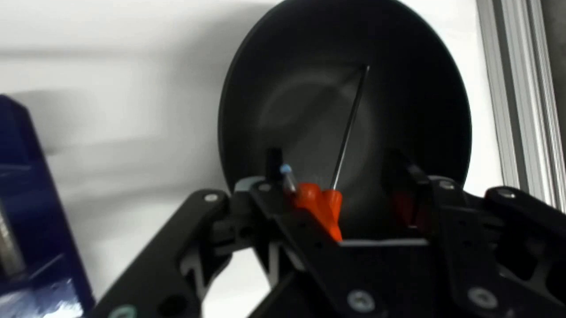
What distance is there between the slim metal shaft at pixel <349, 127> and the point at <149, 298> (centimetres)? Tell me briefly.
22.9 cm or so.

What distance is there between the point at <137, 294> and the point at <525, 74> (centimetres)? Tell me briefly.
approx 40.2 cm

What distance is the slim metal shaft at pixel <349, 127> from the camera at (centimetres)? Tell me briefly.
Close to 27.7 cm.

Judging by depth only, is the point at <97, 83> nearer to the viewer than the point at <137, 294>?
nope

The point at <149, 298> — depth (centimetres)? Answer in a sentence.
I'd say 7.3 cm.

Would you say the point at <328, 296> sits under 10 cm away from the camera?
yep

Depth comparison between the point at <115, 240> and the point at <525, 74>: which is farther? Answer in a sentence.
I think the point at <525, 74>.

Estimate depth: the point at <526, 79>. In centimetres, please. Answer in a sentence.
It's 33.5 cm away.

